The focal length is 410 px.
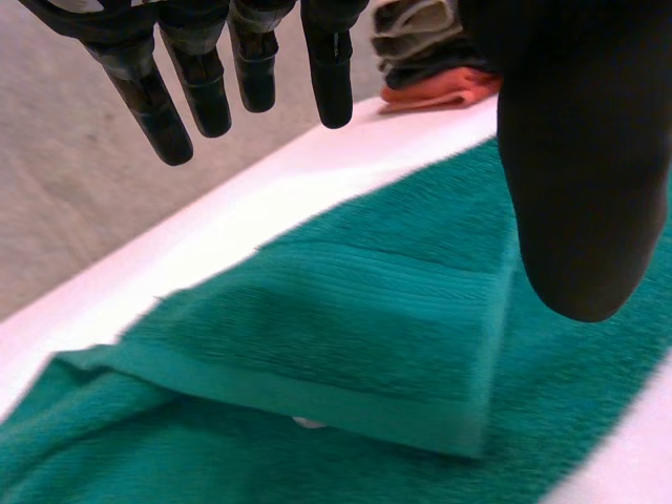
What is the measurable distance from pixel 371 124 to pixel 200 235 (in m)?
0.314

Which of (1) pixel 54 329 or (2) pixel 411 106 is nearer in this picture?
(1) pixel 54 329

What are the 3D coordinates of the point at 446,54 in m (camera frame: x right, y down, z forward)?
(0.144, -0.265, 0.538)

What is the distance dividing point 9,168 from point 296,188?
363 millimetres

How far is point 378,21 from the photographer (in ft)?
1.881

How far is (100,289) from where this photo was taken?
0.424 metres

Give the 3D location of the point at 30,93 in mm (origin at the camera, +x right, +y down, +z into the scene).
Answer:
(-386, -204, 515)

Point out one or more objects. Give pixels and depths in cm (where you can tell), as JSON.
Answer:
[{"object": "towel", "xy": [347, 348]}, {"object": "orange cloth", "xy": [436, 93], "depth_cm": 55.8}]

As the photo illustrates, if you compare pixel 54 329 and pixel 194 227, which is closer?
pixel 54 329

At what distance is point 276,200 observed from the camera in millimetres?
473

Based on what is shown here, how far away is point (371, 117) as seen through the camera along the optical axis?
66.7 centimetres

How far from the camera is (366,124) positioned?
63.5 centimetres

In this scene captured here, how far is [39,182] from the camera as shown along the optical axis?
534mm

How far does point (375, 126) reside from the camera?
603 millimetres

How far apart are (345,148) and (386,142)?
0.066 meters

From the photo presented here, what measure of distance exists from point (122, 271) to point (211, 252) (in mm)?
121

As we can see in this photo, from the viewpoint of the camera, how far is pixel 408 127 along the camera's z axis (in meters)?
0.534
